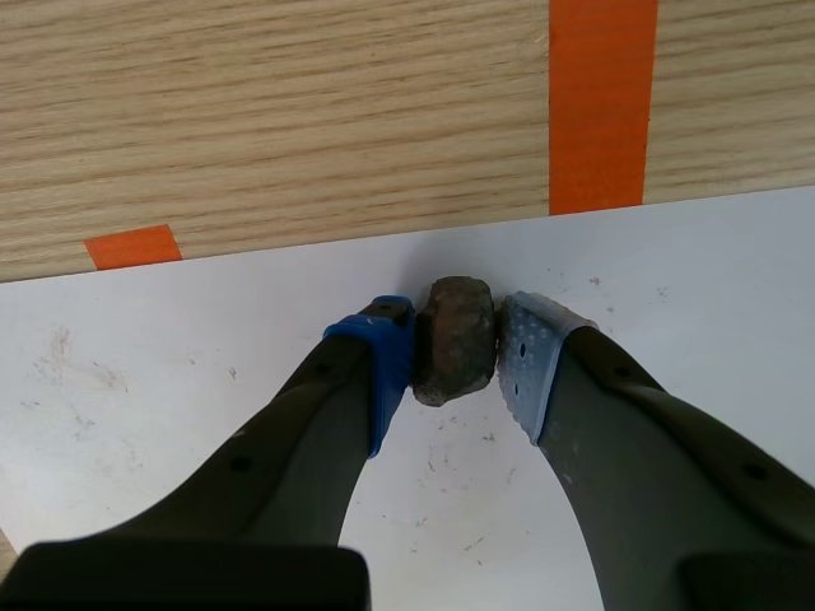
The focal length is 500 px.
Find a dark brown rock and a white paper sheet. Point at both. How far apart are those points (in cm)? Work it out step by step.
Dark brown rock: pixel (453, 365), depth: about 12.2 cm
White paper sheet: pixel (134, 368), depth: about 12.5 cm
Offset across the image: about 8.0 cm
Depth offset = 12.5 - 12.2 = 0.3 cm
Total distance = sqrt(offset across the image^2 + depth offset^2) = sqrt(8.0^2 + 0.3^2) = 8.0 cm
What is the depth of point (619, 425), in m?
0.089
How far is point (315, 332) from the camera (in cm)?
12.1
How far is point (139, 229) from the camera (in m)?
0.110
